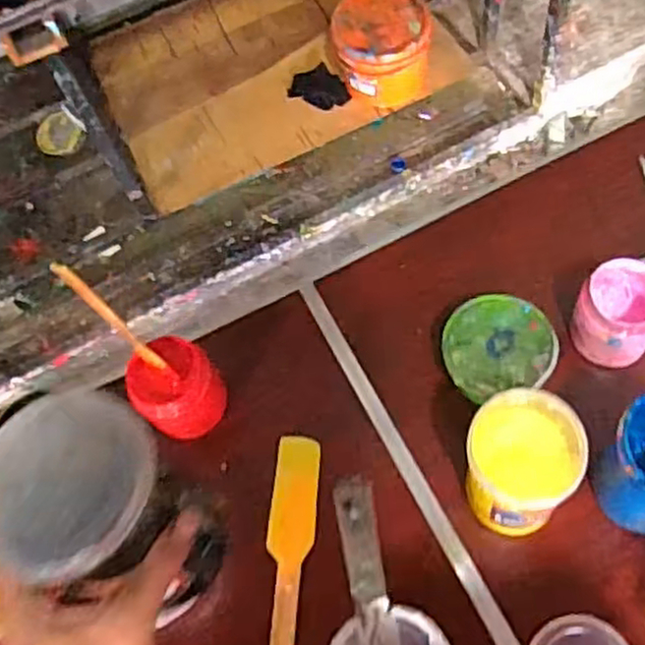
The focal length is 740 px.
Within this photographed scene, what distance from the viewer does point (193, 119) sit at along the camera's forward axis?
69.20 inches

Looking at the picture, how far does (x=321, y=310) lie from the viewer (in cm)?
87.2

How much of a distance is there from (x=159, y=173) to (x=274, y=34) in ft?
1.588

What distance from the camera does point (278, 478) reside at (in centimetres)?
79.1

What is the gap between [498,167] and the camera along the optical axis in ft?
5.788

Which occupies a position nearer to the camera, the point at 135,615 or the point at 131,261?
the point at 135,615

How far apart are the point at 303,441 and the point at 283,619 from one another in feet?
0.565

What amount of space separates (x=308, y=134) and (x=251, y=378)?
1005mm

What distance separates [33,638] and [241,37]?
1695mm

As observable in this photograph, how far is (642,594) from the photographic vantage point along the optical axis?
27.85 inches

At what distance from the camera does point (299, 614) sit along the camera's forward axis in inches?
28.91

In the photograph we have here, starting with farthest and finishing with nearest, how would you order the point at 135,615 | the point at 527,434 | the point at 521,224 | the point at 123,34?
the point at 123,34, the point at 521,224, the point at 527,434, the point at 135,615

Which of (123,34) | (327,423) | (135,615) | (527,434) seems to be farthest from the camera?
(123,34)

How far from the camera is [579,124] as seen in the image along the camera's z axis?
5.770ft

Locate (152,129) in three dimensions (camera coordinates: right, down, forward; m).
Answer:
(-0.400, -0.459, 1.755)

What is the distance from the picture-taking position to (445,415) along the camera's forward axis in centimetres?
81.8

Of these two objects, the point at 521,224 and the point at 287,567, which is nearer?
the point at 287,567

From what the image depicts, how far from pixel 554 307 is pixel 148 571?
57.5cm

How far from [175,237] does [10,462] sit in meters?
1.258

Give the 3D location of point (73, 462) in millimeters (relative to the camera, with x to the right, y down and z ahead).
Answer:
(-136, 76, 423)

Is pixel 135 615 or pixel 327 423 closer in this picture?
pixel 135 615

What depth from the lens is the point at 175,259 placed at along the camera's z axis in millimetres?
1618

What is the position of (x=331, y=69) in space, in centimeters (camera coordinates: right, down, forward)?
(2.3, -60.8, 174.2)
